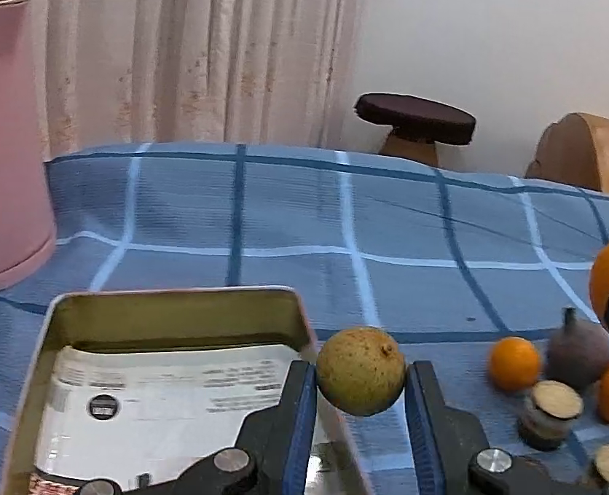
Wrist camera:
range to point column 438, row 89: 2.44 metres
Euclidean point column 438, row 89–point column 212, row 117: 1.50 metres
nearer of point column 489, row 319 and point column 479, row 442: point column 479, row 442
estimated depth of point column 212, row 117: 1.54 metres
